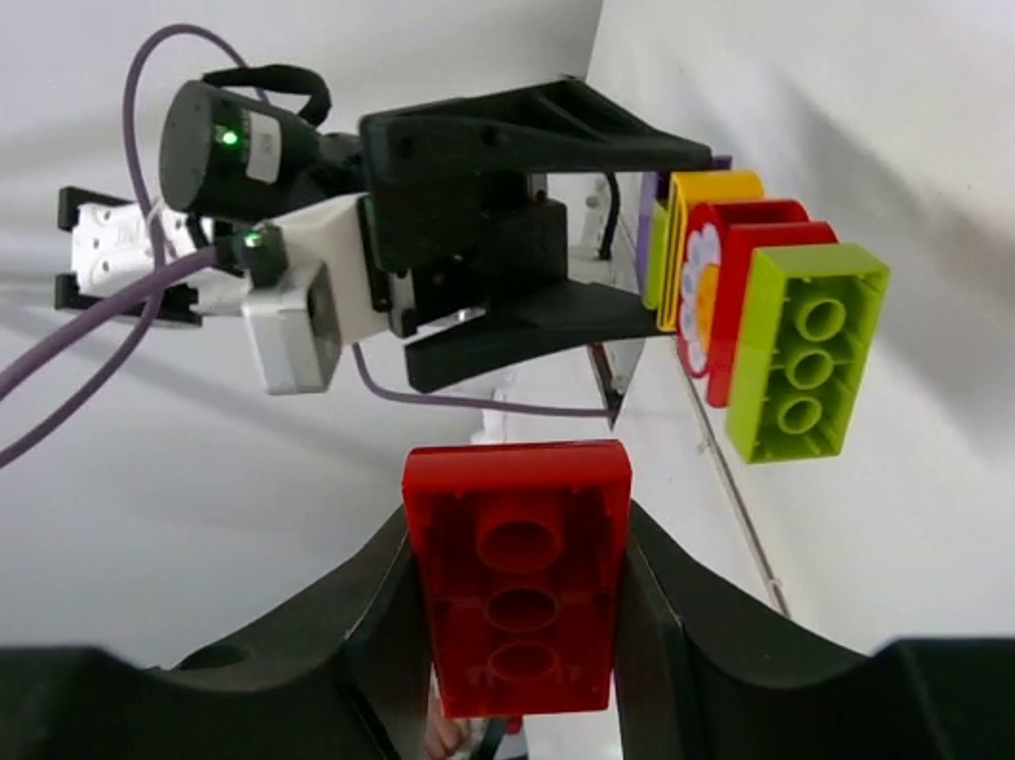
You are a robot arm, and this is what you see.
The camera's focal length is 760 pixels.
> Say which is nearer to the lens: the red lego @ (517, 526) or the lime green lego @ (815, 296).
the red lego
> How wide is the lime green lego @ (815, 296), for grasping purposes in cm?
3.5 cm
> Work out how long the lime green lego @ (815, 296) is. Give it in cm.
6.3 cm
